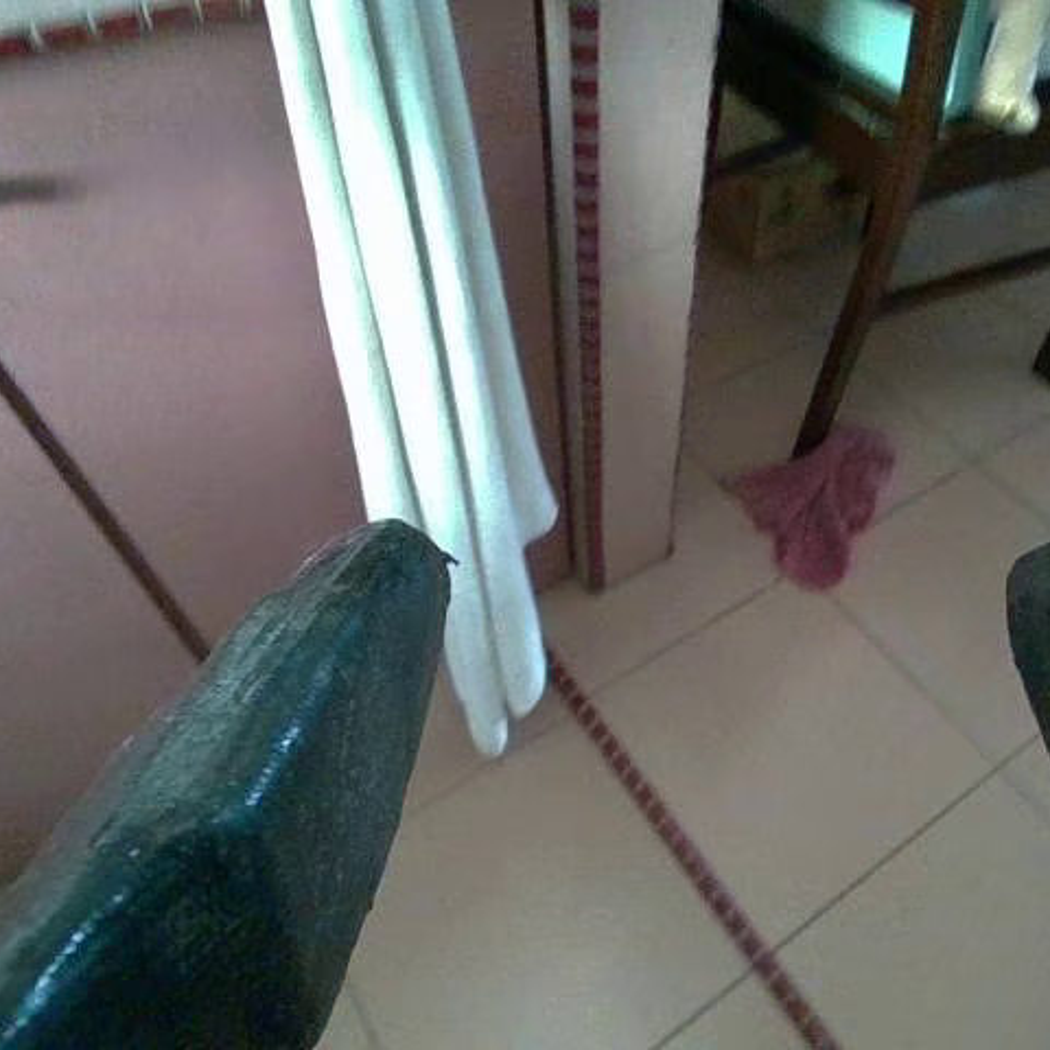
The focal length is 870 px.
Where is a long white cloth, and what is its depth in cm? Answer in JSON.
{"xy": [416, 370], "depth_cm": 48.8}
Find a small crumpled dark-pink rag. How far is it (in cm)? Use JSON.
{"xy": [819, 497], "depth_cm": 110.4}
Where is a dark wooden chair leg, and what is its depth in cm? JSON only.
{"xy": [878, 241], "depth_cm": 84.5}
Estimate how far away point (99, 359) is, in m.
0.499
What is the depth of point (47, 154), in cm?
40.7
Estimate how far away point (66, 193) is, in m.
0.425
